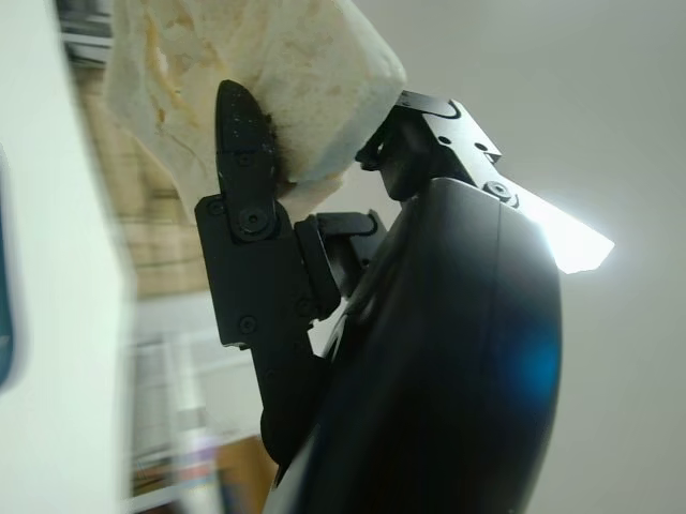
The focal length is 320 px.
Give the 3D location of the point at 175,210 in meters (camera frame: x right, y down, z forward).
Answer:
(-1.665, -0.440, 3.442)

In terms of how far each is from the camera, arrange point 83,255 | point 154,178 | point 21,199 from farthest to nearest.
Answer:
point 154,178
point 83,255
point 21,199

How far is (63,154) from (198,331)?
3.966 metres

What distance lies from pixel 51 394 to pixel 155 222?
352.2 centimetres

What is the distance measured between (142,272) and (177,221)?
2.309 feet

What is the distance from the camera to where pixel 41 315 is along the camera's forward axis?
0.916 feet

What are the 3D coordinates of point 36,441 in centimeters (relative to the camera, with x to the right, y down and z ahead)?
(-22.7, 14.7, 24.0)

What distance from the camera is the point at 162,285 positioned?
12.132ft

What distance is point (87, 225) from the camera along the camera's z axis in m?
0.466

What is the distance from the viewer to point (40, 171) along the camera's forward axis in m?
0.320

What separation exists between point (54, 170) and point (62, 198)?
0.033 metres

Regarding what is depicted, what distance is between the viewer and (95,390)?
1.342 ft

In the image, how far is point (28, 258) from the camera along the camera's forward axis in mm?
270

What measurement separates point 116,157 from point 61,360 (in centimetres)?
328.6

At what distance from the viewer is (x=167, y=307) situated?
383.8cm

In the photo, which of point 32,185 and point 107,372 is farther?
point 107,372

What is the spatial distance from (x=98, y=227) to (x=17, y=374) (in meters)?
0.354

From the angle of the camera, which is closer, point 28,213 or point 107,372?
point 28,213

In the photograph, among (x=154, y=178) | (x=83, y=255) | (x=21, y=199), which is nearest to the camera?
(x=21, y=199)

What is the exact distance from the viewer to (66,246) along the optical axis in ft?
1.209

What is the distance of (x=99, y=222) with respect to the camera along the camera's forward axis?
0.532 metres

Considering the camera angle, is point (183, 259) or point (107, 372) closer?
point (107, 372)

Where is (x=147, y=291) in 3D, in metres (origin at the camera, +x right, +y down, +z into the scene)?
(-2.085, 0.459, 3.653)
